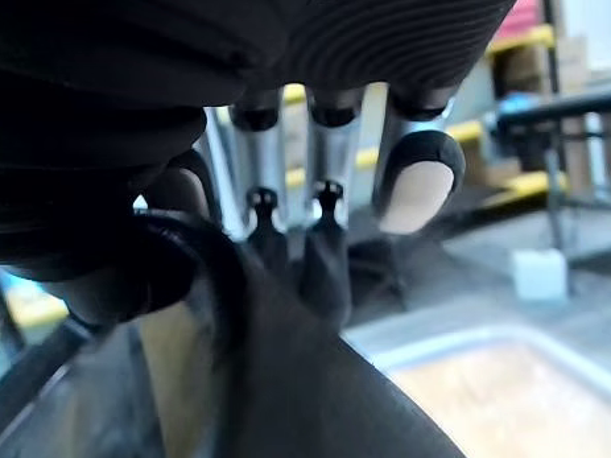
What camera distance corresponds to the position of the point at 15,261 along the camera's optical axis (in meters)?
0.062

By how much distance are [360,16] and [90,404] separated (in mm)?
87

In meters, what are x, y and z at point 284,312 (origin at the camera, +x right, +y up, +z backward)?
(-0.004, -0.016, -0.074)

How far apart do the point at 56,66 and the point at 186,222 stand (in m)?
0.040

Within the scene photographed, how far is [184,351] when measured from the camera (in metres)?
0.072

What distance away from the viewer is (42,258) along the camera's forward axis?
6.2cm

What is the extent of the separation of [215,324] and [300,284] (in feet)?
0.154

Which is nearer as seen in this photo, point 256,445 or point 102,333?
point 256,445

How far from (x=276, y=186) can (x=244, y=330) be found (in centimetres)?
7.8

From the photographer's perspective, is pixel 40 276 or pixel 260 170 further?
pixel 260 170

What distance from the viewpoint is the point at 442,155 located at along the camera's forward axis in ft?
0.432

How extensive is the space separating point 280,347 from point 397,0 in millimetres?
62

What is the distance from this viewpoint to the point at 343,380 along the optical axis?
66 millimetres

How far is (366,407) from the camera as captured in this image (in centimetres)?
6.3

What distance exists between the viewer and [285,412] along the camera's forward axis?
60 mm

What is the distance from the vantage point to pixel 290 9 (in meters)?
0.063

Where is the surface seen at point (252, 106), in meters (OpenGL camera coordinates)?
(-0.016, 0.036, -0.117)

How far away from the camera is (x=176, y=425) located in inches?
2.60

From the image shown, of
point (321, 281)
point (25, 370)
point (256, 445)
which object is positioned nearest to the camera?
point (256, 445)

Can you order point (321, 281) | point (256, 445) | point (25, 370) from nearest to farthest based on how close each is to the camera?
point (256, 445) → point (25, 370) → point (321, 281)

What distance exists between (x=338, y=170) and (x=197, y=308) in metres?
0.087

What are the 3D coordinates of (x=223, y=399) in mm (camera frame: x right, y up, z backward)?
(-13, -27, -61)
